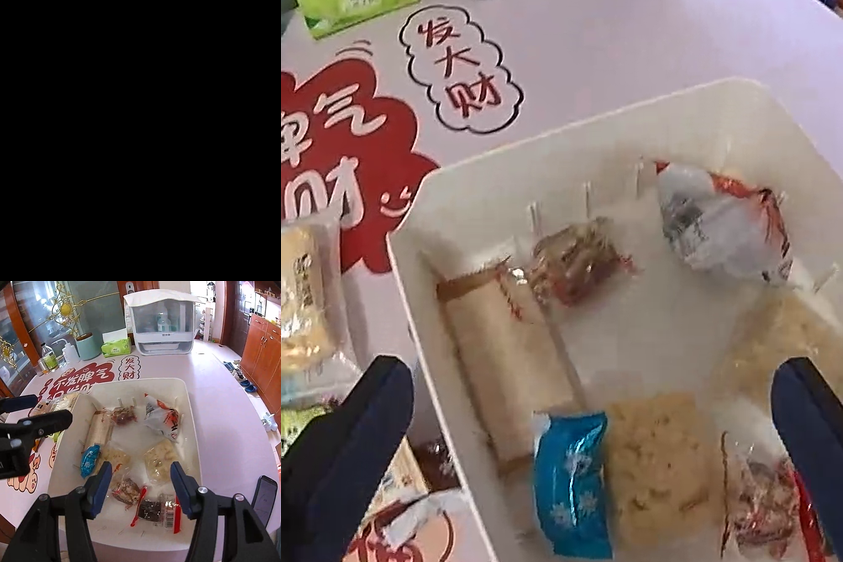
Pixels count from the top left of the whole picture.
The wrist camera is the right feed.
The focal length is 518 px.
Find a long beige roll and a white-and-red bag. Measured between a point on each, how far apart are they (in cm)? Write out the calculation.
Long beige roll: pixel (506, 355), depth: about 28.7 cm
White-and-red bag: pixel (714, 225), depth: about 29.3 cm
Difference in the image plane: about 14.1 cm
Depth difference = 29.3 - 28.7 = 0.6 cm
Straight-line distance = sqrt(difference in the image plane^2 + depth difference^2) = sqrt(14.1^2 + 0.6^2) = 14.1 cm
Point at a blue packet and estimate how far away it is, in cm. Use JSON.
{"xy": [571, 485], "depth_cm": 22.4}
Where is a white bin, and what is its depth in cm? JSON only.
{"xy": [581, 128], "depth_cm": 29.0}
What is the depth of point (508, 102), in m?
0.426
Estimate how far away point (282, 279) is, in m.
0.299
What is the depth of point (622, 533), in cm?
22.2
